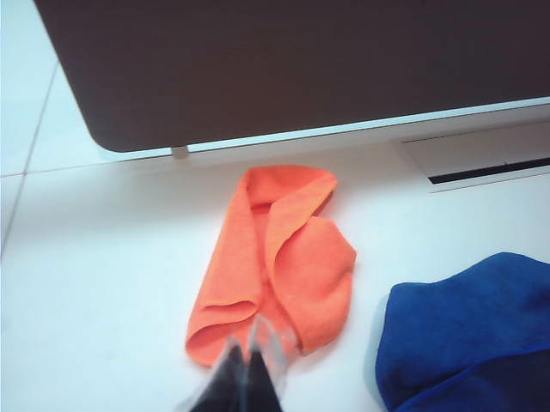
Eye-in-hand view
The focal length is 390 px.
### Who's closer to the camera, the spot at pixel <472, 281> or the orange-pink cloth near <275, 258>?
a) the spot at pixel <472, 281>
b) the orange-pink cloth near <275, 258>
a) the spot at pixel <472, 281>

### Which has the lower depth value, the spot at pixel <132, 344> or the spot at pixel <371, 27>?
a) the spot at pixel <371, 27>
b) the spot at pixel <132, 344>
b) the spot at pixel <132, 344>

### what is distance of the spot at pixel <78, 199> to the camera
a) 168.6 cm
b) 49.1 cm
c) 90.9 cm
b) 49.1 cm

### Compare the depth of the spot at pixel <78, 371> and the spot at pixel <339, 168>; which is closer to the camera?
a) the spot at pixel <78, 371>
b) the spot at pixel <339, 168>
a) the spot at pixel <78, 371>

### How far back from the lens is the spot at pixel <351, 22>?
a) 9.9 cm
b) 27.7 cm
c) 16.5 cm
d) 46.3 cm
d) 46.3 cm

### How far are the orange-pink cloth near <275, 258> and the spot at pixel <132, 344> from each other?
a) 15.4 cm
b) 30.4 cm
a) 15.4 cm

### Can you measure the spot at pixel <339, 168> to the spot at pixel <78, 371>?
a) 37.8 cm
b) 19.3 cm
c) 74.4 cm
a) 37.8 cm

